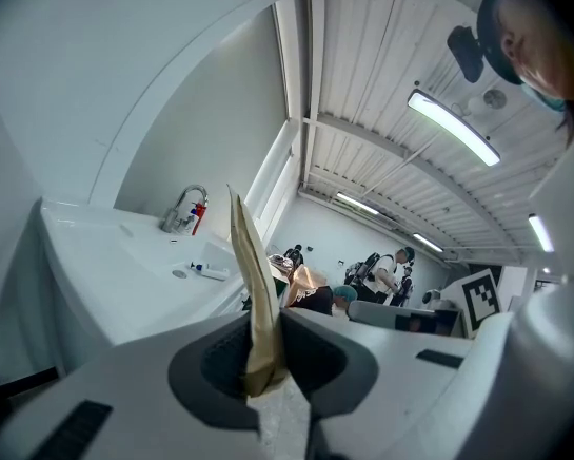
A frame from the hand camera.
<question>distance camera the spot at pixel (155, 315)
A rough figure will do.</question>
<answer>23 cm</answer>
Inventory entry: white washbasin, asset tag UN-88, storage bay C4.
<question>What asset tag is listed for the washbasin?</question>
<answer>The washbasin's asset tag is UN-88.</answer>
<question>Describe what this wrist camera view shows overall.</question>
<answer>A dark two-fingered gripper holds a thin, pale yellowish item upright in front of the camera. To the left is a white sink with a chrome faucet and a small tube lying by the basin. Behind it is a large white room with a ribbed ceiling, long bright lights and people in the background, some with gear on their backs.</answer>
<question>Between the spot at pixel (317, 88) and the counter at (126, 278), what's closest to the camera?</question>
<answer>the counter at (126, 278)</answer>
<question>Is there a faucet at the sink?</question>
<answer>Yes, a chrome one.</answer>
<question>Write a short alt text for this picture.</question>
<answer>A gripper holds a thin, pale item near a white sink in a brightly lit room with people in the background.</answer>
